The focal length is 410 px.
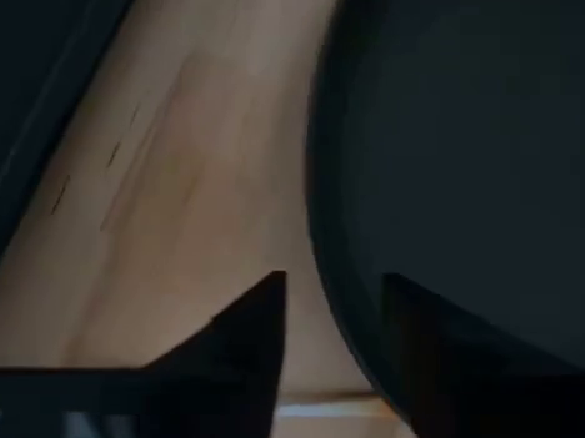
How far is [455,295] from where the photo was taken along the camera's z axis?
176mm

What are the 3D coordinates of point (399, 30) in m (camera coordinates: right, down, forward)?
(0.045, -0.080, 0.170)

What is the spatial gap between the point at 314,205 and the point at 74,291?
9.2 cm

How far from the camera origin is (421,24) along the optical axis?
0.566 ft

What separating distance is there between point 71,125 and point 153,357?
8.9 cm

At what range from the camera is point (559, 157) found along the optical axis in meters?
0.184

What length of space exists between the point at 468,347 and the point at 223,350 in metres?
0.040

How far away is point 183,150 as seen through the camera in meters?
0.152

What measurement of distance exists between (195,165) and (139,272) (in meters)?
0.045

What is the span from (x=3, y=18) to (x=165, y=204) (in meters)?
0.079

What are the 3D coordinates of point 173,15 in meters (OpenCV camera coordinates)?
(-0.044, -0.076, 0.152)

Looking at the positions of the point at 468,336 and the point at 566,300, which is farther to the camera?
the point at 566,300

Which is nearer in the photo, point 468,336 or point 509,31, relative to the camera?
point 468,336

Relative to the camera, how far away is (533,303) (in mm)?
182

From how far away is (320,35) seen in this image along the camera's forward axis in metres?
0.165

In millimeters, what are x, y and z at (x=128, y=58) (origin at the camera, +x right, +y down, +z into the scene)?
(-60, -58, 148)

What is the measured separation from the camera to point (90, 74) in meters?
0.144

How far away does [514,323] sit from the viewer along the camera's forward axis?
0.179m

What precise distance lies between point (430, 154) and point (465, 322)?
0.380 ft

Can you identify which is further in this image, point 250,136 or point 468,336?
point 250,136

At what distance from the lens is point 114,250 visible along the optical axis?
147 millimetres
